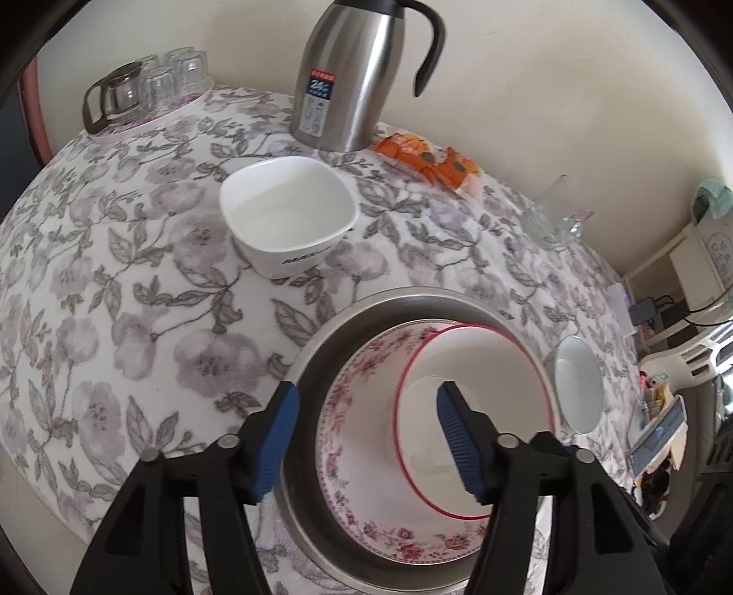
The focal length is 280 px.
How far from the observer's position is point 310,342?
0.17 m

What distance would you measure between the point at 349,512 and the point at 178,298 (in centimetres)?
21.9

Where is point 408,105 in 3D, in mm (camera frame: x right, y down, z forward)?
(79, -379, 403)

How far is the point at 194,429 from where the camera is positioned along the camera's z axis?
0.17 metres

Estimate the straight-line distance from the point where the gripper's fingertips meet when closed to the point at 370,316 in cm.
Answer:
7.1

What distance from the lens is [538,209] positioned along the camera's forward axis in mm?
370

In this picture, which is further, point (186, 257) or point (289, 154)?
point (289, 154)

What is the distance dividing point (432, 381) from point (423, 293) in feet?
0.22

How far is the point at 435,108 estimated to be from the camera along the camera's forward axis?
1.294 ft

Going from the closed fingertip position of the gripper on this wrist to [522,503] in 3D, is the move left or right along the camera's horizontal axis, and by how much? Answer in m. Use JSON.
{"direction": "right", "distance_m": 0.039}

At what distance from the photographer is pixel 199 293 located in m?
0.22

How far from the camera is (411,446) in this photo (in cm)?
18.8

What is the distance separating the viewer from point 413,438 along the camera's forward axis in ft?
0.63

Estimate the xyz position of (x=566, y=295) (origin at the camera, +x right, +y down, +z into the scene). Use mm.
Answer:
(323, -31, 367)

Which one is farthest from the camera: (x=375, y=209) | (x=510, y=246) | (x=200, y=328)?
(x=510, y=246)

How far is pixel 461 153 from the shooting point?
0.46 m

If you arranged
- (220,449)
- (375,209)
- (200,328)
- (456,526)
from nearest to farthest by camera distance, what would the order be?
(220,449)
(456,526)
(200,328)
(375,209)

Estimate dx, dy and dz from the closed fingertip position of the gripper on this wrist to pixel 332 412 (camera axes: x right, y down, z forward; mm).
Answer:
(-20, 25, 34)

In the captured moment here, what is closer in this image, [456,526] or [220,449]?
[220,449]

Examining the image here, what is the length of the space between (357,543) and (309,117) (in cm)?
43.8

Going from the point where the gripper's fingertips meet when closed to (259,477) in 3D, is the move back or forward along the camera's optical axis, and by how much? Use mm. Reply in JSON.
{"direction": "back", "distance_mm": 70}

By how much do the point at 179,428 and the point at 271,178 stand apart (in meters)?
0.23

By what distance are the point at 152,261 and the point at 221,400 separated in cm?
15.4

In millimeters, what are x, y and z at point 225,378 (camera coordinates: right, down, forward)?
(-110, 50, 198)

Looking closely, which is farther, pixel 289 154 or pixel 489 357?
pixel 289 154

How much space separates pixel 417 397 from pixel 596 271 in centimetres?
54.0

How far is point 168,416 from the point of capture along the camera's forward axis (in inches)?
6.72
